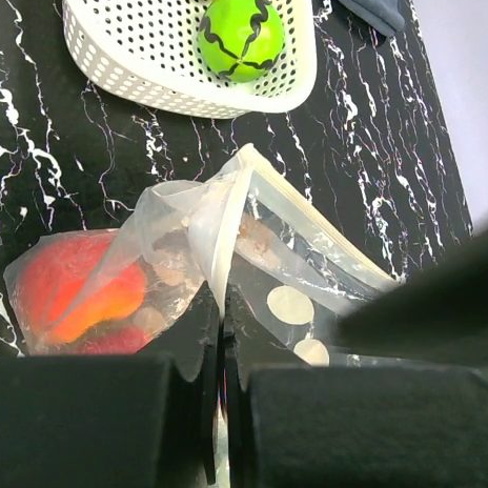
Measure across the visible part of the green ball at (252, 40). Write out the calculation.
Real span ≈ 8.0 cm
Opposite edges: (202, 16), (279, 54)
Span in pixels = √((279 − 202)² + (54 − 16)²) = 86 px
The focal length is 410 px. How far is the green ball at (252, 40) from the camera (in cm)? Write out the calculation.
Depth = focal length × real span / span in pixels = 410 × 8.0 / 86 = 38.1 cm
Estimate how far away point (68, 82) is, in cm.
34.5
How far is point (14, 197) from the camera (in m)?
0.31
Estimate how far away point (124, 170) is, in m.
0.36
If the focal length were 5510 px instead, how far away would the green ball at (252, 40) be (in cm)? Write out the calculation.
Depth = focal length × real span / span in pixels = 5510 × 8.0 / 86 = 512.6 cm
